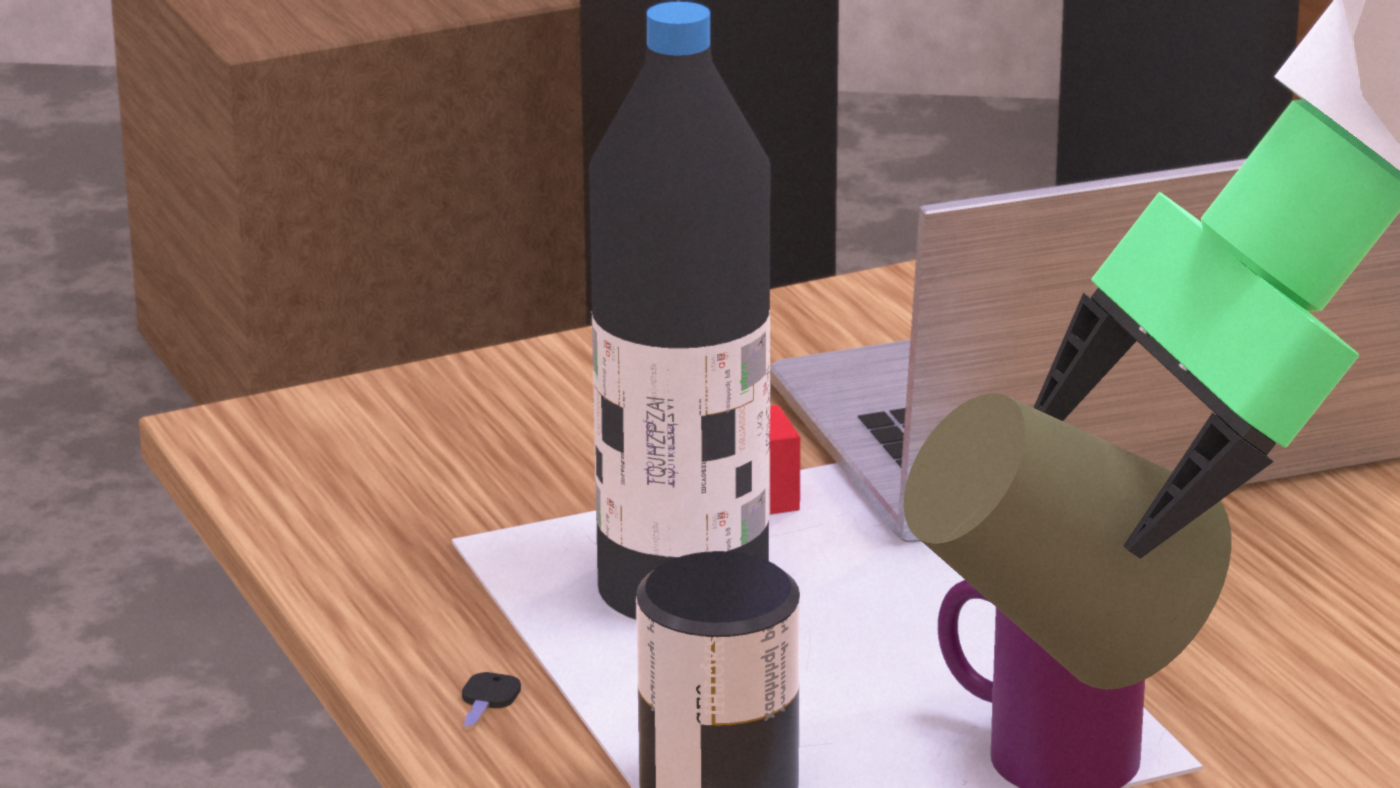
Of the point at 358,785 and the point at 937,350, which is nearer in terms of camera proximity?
the point at 937,350

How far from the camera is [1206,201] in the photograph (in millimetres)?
1855

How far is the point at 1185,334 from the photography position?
1.350m

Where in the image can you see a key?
[488,694]

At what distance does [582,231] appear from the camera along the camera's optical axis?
3929mm

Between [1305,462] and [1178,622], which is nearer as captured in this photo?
[1178,622]

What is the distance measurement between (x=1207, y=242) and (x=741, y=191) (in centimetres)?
41.3

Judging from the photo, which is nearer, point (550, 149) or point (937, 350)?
point (937, 350)

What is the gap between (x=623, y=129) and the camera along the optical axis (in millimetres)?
1745

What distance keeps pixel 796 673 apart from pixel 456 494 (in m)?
0.366

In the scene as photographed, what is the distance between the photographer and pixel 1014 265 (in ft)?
6.024

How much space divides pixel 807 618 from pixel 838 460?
0.165m

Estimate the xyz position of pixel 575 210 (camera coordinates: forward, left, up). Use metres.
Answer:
(3.914, 0.134, 0.197)

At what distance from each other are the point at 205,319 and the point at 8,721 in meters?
0.634

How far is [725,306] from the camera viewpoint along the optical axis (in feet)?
5.777

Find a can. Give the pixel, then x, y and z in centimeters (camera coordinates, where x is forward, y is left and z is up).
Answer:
(718, 673), at (162.3, -0.8, -12.4)

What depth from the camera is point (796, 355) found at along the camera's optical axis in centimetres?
211.9

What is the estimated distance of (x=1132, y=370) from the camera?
74.67 inches

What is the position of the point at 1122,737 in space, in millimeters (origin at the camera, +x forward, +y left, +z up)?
(1685, -195, -159)
